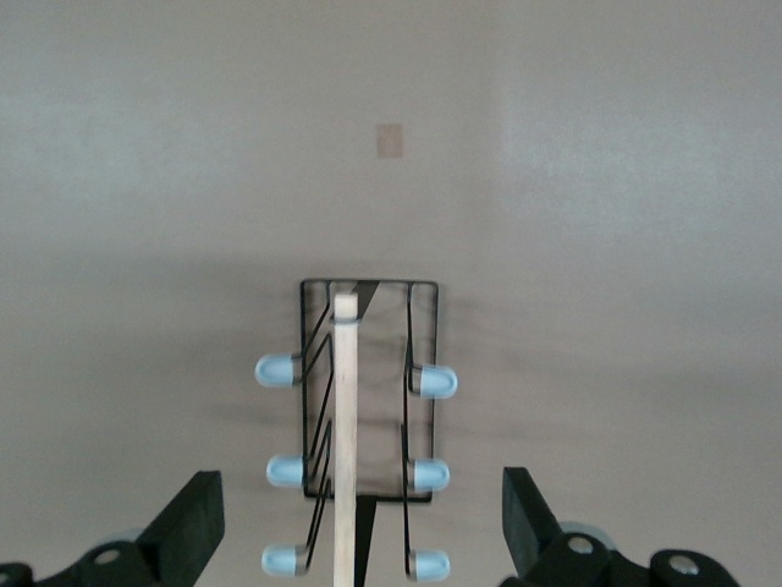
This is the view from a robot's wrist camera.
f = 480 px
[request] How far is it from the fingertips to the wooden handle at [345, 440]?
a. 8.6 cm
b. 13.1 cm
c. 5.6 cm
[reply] b
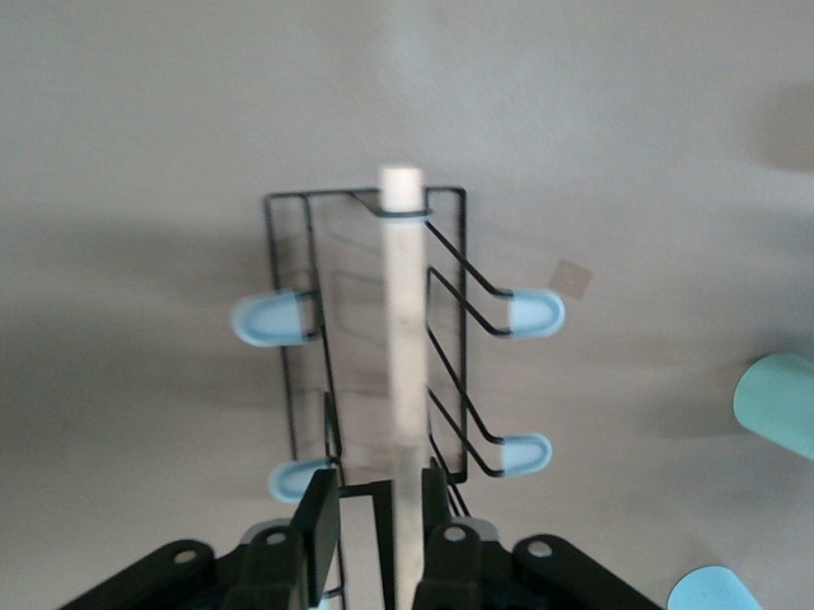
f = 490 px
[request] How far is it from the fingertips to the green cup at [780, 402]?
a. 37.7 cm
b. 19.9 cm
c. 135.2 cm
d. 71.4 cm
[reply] a
